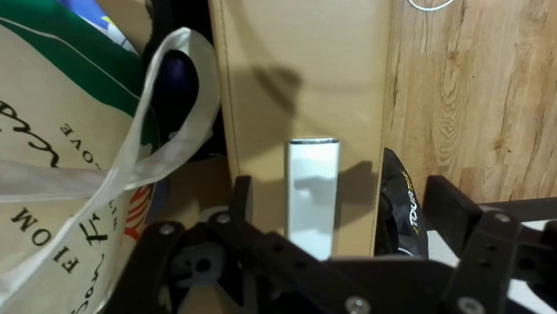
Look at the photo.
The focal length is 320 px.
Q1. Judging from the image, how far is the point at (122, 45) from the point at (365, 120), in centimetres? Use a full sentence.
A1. A string stretched from the point at (122, 45) to the point at (365, 120) would measure 30.3 cm.

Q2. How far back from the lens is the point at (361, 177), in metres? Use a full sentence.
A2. Along the camera's viewing axis, the point at (361, 177) is 0.210 m out.

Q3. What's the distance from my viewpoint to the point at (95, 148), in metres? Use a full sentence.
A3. The point at (95, 148) sits 0.218 m from the camera.

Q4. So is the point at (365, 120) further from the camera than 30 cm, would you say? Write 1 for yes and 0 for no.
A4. 0

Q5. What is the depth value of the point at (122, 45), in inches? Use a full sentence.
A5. The camera sees the point at (122, 45) at a depth of 14.2 in.

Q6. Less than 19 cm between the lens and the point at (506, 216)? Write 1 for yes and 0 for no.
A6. 1

